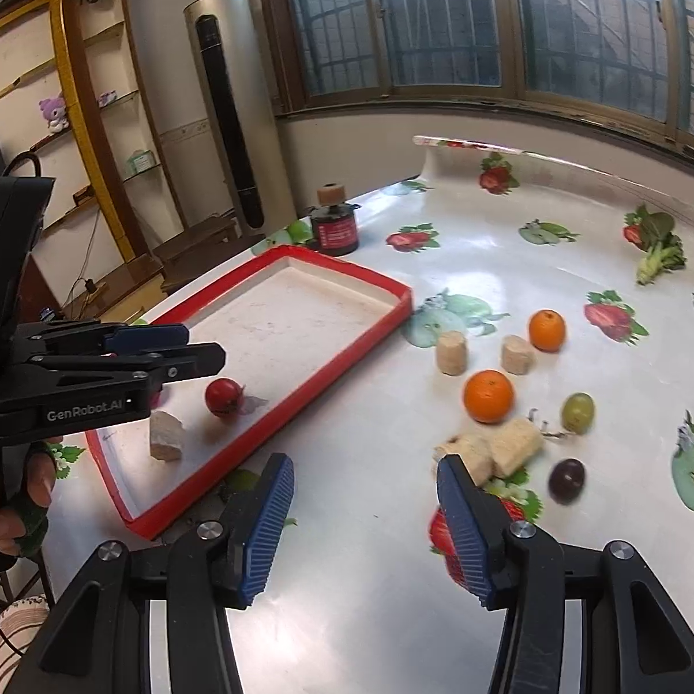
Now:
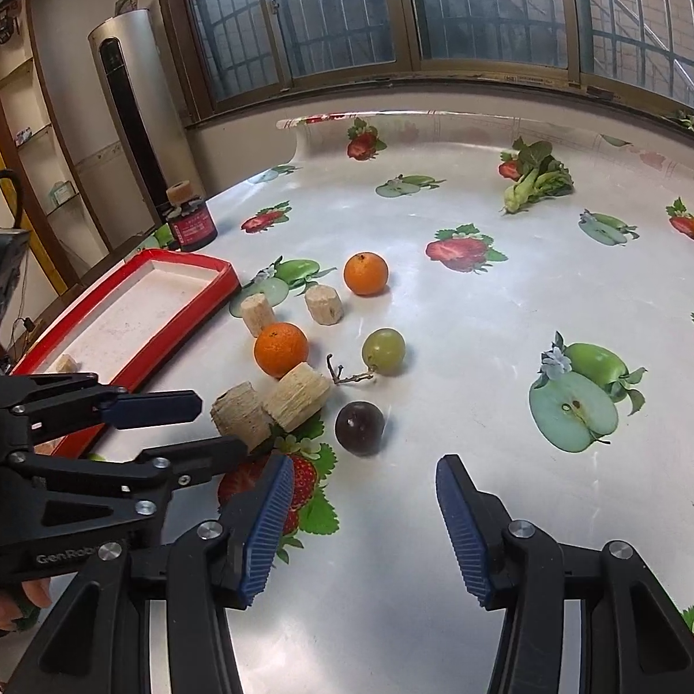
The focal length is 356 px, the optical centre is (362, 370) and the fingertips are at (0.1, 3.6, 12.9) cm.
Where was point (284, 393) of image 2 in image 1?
[510, 444]
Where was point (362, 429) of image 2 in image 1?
[575, 484]
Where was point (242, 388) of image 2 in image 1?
[474, 435]
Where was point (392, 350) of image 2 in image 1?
[588, 413]
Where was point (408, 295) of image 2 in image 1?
[579, 356]
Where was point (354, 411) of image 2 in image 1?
[570, 467]
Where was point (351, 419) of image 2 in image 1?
[568, 474]
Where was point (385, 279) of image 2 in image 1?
[563, 339]
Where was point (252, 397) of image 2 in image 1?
[484, 445]
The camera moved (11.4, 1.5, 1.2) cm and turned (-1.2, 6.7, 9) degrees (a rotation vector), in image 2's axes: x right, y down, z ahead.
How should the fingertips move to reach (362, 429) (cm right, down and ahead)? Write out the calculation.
Match in image 1: (575, 484)
Lens distortion: too large to triangulate
Estimated depth ~ 17.7 cm
Right of the camera = (x - centre x) * depth / focal length = (362 - 362) * 17.7 / 356 = 0.0 cm
Down from the camera = (y - centre y) * depth / focal length = (429 - 370) * 17.7 / 356 = 2.9 cm
From the fingertips = (right, down, depth) - fingertips = (0.0, 2.9, 17.7) - (0.1, 3.6, 12.9) = (-0.1, -0.7, 4.8) cm
Between the fingers? no
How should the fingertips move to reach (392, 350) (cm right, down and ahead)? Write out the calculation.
Match in image 1: (588, 413)
Lens distortion: too large to triangulate
Estimated depth ~ 20.9 cm
Right of the camera = (x - centre x) * depth / focal length = (392 - 362) * 20.9 / 356 = 1.8 cm
Down from the camera = (y - centre y) * depth / focal length = (350 - 370) * 20.9 / 356 = -1.2 cm
From the fingertips = (right, down, depth) - fingertips = (1.8, -1.2, 20.9) - (0.1, 3.6, 12.9) = (1.7, -4.8, 8.0) cm
Between the fingers? no
